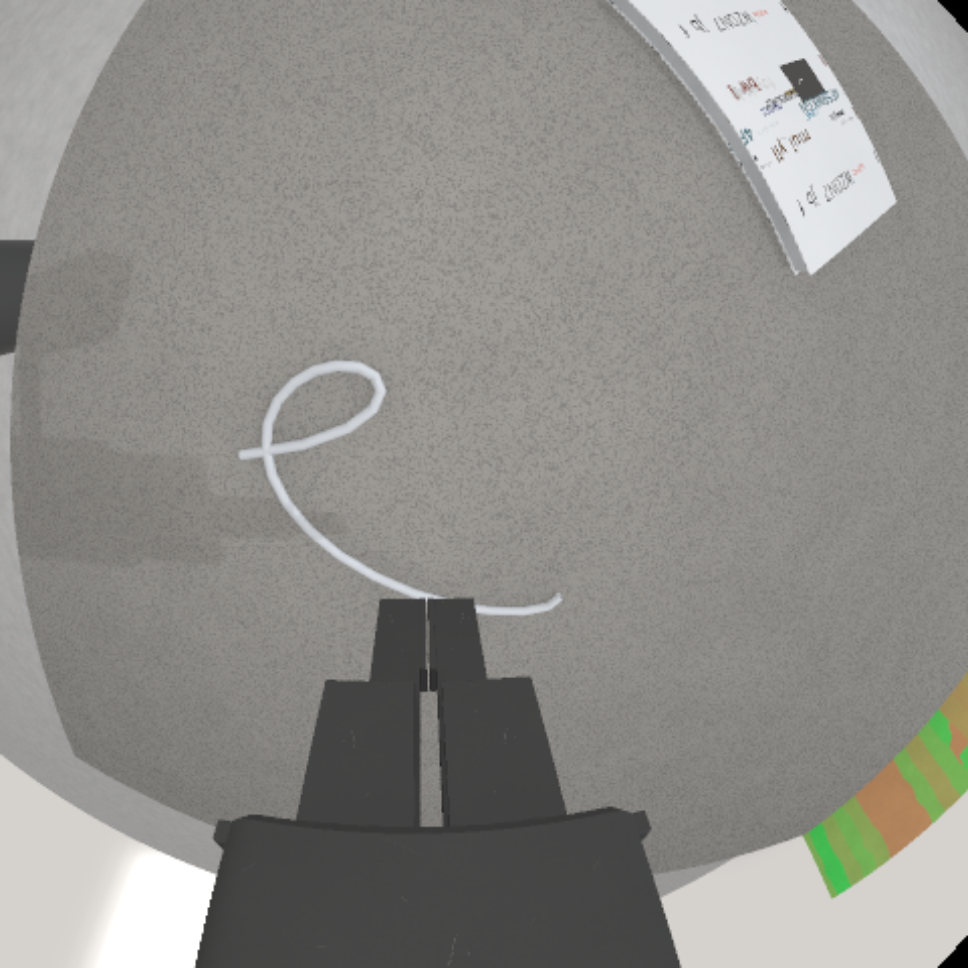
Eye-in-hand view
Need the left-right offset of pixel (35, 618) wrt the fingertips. Just about 13 inches left.
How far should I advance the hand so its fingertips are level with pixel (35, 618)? Approximately 3 inches.
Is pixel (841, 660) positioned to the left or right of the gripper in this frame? Hmm, right.
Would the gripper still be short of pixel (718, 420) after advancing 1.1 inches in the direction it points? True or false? True
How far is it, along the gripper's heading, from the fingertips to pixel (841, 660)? 2 inches from the fingertips.
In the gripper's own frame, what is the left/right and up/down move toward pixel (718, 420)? Translate 6 inches right and 2 inches up.
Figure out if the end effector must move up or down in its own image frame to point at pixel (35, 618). Move the hand down.
